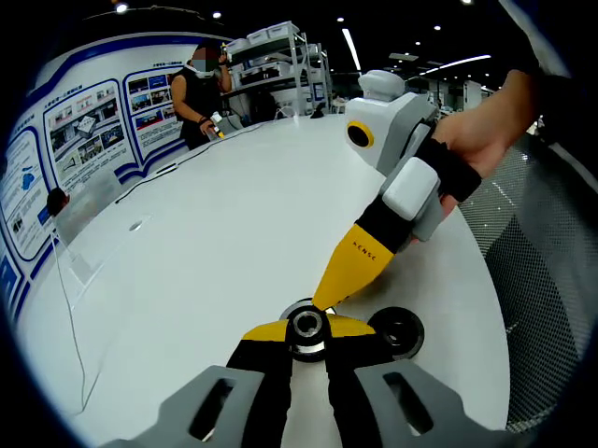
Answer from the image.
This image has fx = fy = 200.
Along the viewing direction, how far away is the surface at (473, 238), in centimetres?
=> Close to 17.9 cm.
Check: the small metal wheel @ (308, 323) nearer than 7 cm to camera?
=> no
Distance from the surface at (464, 261) to the small metal wheel @ (308, 323), in centimetres?
=> The distance is about 17.3 cm.
Which is the closer of the two, the surface at (354, 288) or the surface at (449, 285)?
=> The surface at (354, 288), I think.
Range to the surface at (396, 141), in centimetres?
=> The camera is 13.2 cm from the surface at (396, 141).
Is the surface at (225, 287) or the surface at (350, 126) the nearer one?
=> Should be the surface at (350, 126).
